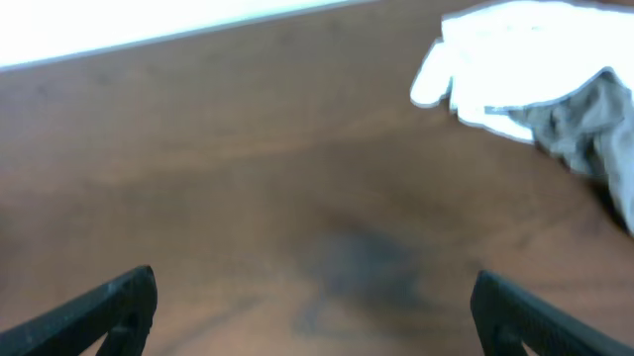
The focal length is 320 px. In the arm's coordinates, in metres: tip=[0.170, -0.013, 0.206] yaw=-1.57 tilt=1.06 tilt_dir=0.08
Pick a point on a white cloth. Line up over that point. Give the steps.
White cloth: pixel (518, 52)
Where the gripper would land: below the image
Gap right in the image ~ 0.221 m
Gap up in the image ~ 0.319 m
Image right, in the arm's axes = (cos(yaw), sin(yaw)) = (cos(-1.57), sin(-1.57)) = (0.001, -1.000)
Image up, in the arm's axes = (-sin(yaw), cos(yaw)) = (1.000, 0.001)
Move = gap right * image right + gap up * image up = 0.221 * (0.001, -1.000) + 0.319 * (1.000, 0.001) = (0.319, -0.221) m
Target = tip + move = (0.170, -0.013) + (0.319, -0.221) = (0.489, -0.234) m
Length of the move = sqrt(0.319**2 + (-0.221)**2) = 0.388 m
Already lined up (within 0.02 m)? 0.388 >= 0.02, so no
